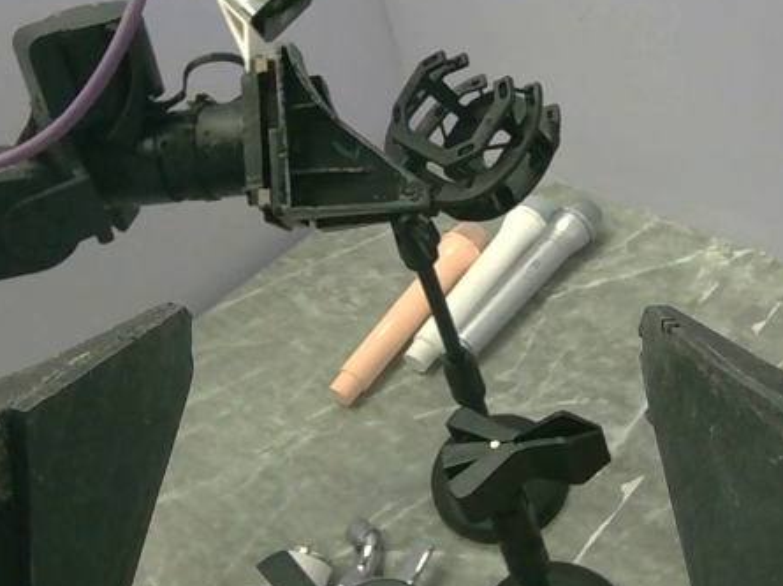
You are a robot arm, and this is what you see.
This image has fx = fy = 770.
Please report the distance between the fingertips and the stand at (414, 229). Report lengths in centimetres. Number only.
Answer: 30.2
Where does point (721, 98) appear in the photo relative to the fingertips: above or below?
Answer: above
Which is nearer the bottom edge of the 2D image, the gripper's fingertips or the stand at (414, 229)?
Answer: the gripper's fingertips
